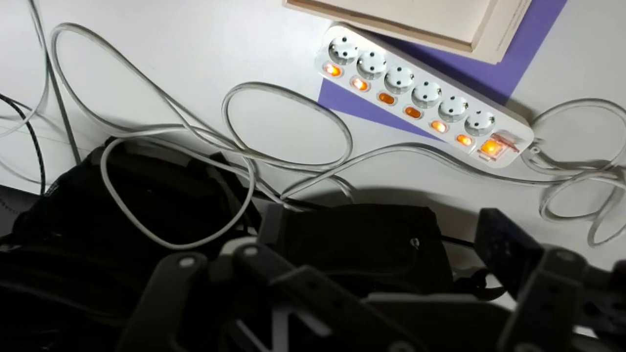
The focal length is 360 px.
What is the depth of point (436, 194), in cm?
61.6
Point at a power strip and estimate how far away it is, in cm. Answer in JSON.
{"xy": [392, 79], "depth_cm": 49.4}
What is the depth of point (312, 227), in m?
0.59
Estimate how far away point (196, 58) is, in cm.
55.7
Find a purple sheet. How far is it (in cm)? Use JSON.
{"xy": [492, 79], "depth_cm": 49.1}
